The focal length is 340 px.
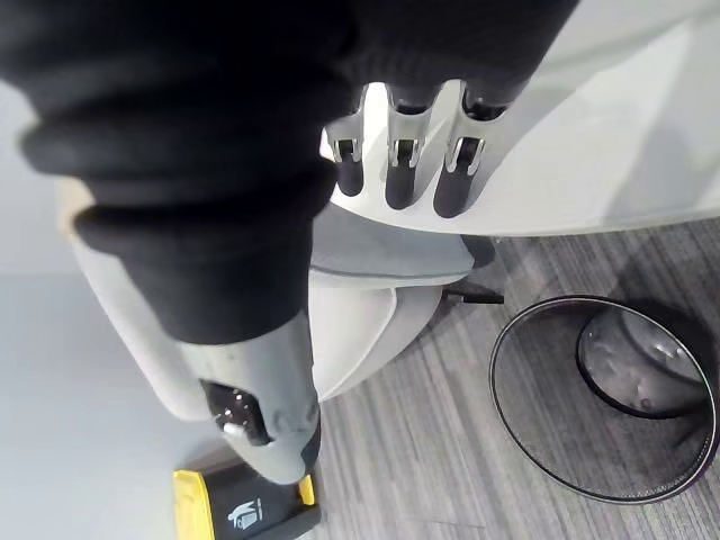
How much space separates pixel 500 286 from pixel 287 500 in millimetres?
1099

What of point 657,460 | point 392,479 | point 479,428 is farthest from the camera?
point 392,479

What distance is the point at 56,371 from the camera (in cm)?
127.1

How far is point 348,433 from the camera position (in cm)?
113.2

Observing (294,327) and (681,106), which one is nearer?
(294,327)

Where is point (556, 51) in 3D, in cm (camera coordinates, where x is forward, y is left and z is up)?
(13.8, -8.3, 9.4)

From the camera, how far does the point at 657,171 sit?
0.10 meters

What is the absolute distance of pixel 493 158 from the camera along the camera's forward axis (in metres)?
0.14

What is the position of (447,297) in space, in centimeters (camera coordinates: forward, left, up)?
(81.5, -23.0, -3.6)

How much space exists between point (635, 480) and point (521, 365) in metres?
0.23

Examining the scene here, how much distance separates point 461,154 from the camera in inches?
4.58

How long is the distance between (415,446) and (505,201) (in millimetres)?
888

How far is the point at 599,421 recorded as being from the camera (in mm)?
563

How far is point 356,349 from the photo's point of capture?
1.782ft

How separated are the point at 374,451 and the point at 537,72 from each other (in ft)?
3.55

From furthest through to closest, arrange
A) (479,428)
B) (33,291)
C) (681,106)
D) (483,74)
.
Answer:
1. (33,291)
2. (479,428)
3. (681,106)
4. (483,74)

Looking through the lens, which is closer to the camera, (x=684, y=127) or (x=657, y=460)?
(x=684, y=127)

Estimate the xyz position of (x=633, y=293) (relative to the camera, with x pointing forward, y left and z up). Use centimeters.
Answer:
(53.0, -44.1, -1.7)

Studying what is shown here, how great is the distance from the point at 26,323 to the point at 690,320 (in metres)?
1.90

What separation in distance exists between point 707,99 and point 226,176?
0.13 metres

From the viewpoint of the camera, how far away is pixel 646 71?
0.09 metres

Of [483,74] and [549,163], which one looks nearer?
[483,74]

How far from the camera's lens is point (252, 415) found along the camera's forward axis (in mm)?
66
